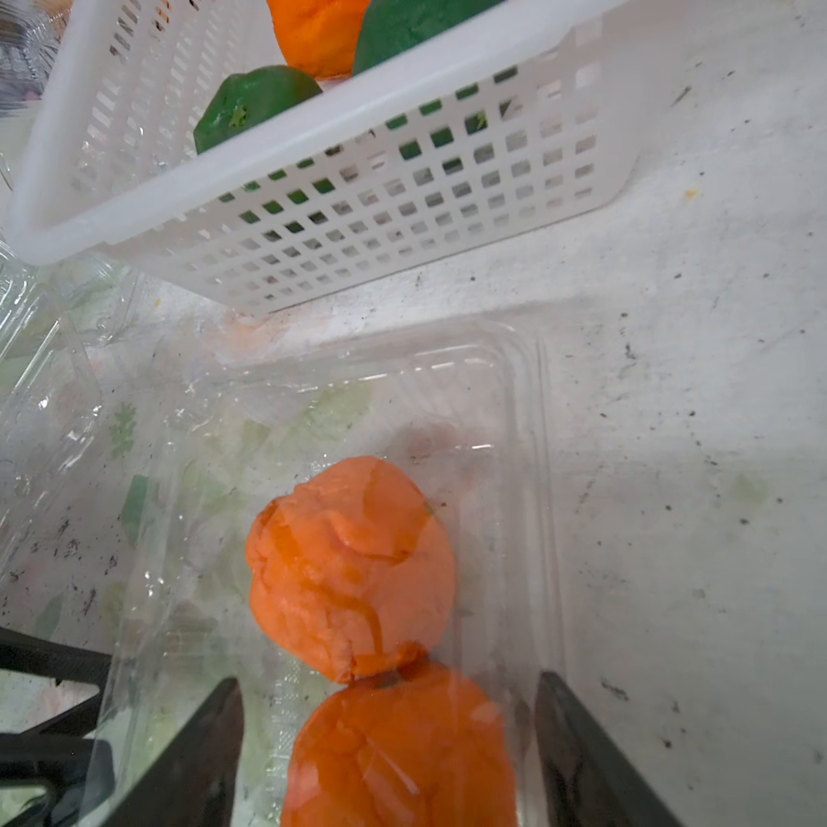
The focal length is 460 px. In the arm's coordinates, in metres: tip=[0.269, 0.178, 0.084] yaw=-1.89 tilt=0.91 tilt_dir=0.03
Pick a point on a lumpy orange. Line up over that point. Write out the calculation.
Lumpy orange: pixel (399, 756)
Spot straight below the gripper: (442, 678)
Offset right in the image ~ -0.007 m
Offset up in the image ~ -0.015 m
Image right, in the arm's axes = (cos(yaw), sin(yaw)) = (cos(-1.89), sin(-1.89)) = (-0.314, -0.949)
Image up, in the arm's axes = (-sin(yaw), cos(yaw)) = (0.949, -0.314)
Move = offset right * image right + offset up * image up = -0.007 * (-0.314, -0.949) + (-0.015) * (0.949, -0.314) = (-0.012, 0.011) m
Goal = tip + move = (0.269, 0.178) + (-0.012, 0.011) = (0.257, 0.189) m
Length of the move = sqrt((-0.012)**2 + 0.011**2) = 0.016 m
Lined up before the move (within 0.02 m)? 0.016 < 0.02, so yes
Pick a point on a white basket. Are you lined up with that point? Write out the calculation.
White basket: pixel (482, 139)
Spot straight below the gripper: (442, 678)
Offset right in the image ~ 0.028 m
Offset up in the image ~ 0.145 m
Image right, in the arm's axes = (cos(yaw), sin(yaw)) = (cos(-1.89), sin(-1.89)) = (-0.314, -0.949)
Image up, in the arm's axes = (-sin(yaw), cos(yaw)) = (0.949, -0.314)
Move = offset right * image right + offset up * image up = 0.028 * (-0.314, -0.949) + 0.145 * (0.949, -0.314) = (0.129, -0.072) m
Goal = tip + move = (0.269, 0.178) + (0.129, -0.072) = (0.398, 0.106) m
Length of the move = sqrt(0.129**2 + (-0.072)**2) = 0.148 m
Lined up (within 0.02 m)? 0.148 >= 0.02, so no
